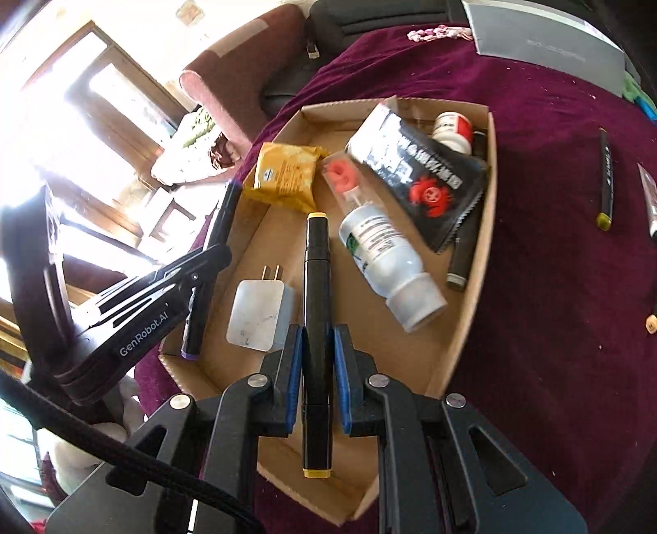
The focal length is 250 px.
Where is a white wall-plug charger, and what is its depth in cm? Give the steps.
Position in the image: (258, 314)
Endpoints: (253, 349), (269, 279)
Span in the image = √((269 - 253)² + (349 - 279)²) = 72 px
True span ≈ 5.0 cm
Depth = focal length × true span / span in the image = 250 × 5.0 / 72 = 17.4 cm
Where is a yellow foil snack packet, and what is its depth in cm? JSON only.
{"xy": [283, 175], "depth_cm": 19.8}
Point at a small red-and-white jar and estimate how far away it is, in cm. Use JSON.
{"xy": [451, 129], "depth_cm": 15.1}
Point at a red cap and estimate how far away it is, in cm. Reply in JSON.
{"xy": [343, 176], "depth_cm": 20.5}
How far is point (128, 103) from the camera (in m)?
1.807
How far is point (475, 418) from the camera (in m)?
0.054
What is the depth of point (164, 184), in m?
2.237
